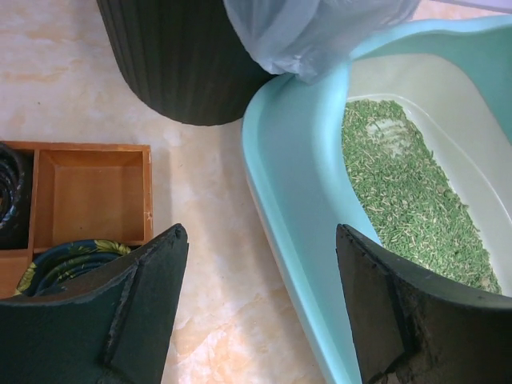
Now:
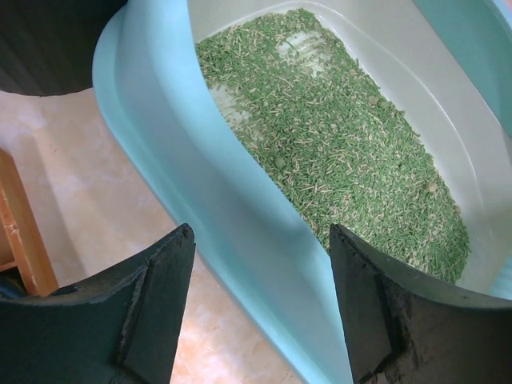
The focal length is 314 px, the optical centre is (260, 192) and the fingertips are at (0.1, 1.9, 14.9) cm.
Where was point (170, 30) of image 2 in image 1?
[331, 104]
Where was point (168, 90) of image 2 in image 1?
[314, 142]
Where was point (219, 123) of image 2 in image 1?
[339, 170]
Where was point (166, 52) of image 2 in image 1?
[323, 117]
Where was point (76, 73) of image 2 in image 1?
[217, 113]
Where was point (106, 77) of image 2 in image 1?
[252, 123]
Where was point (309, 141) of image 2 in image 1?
[380, 209]
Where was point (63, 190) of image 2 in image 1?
[179, 197]
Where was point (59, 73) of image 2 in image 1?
[208, 111]
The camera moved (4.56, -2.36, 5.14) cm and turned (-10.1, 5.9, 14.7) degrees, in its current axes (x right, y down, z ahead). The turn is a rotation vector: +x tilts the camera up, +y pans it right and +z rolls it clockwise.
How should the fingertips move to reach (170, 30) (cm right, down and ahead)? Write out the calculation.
Match in image 1: (331, 104)
Lens distortion: small
With the camera's turn undone = (331, 104) rotated by (10.1, -5.9, -14.7) degrees = (269, 31)
Parallax in x = 269 - 170 = 99 px
Pixels from centre = 269 - 260 = 9 px
Depth = (focal length * move right - pixels from centre * move ahead) / parallax = (314 * 4.56 - 9 * 5.14) / 99 = (1431.84 - 46.26) / 99 = 1385.58 / 99 = 14.0 cm
Right of the camera = (x - centre x) * depth / focal length = (170 - 260) * 14.0 / 314 = -4.0 cm
Down from the camera = (y - centre y) * depth / focal length = (30 - 192) * 14.0 / 314 = -7.2 cm
Offset = (right, down, depth) - fingertips = (-4.0, -7.2, 14.0) - (0.1, 1.9, 14.9) = (-4.1, -9.1, -0.9) cm
Would the fingertips close on that exact spot? no
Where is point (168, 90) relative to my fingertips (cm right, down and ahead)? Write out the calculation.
Match in image 1: (314, 142)
Lens distortion: small
With the camera's turn undone = (314, 142) rotated by (10.1, -5.9, -14.7) degrees = (261, 76)
Parallax in x = 261 - 168 = 93 px
Pixels from centre = 261 - 260 = 1 px
Depth = (focal length * move right - pixels from centre * move ahead) / parallax = (314 * 4.56 - 1 * 5.14) / 93 = (1431.84 - 5.14) / 93 = 1426.7 / 93 = 15.3 cm
Right of the camera = (x - centre x) * depth / focal length = (168 - 260) * 15.3 / 314 = -4.5 cm
Down from the camera = (y - centre y) * depth / focal length = (90 - 192) * 15.3 / 314 = -5.0 cm
Offset = (right, down, depth) - fingertips = (-4.5, -5.0, 15.3) - (0.1, 1.9, 14.9) = (-4.6, -6.9, 0.4) cm
Would the fingertips close on that exact spot? no
